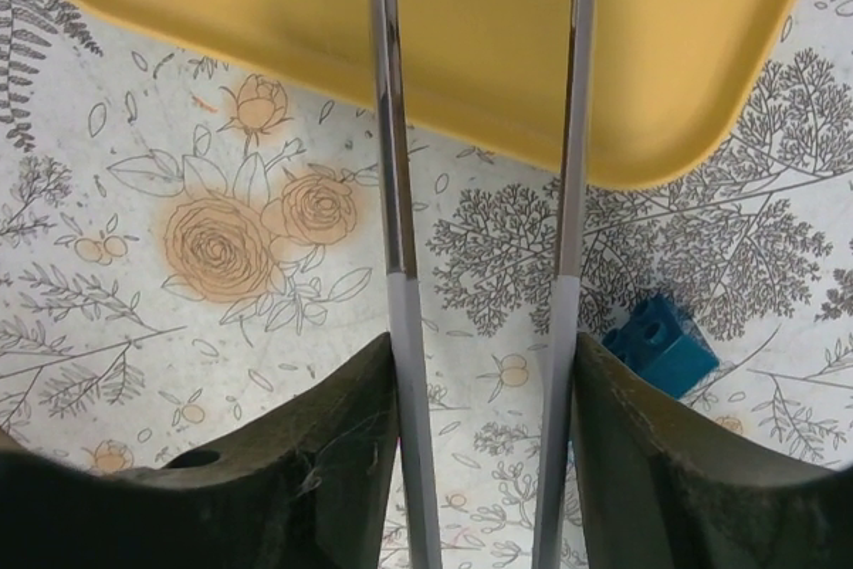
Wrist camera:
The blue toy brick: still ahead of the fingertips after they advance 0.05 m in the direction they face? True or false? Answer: false
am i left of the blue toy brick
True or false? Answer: true
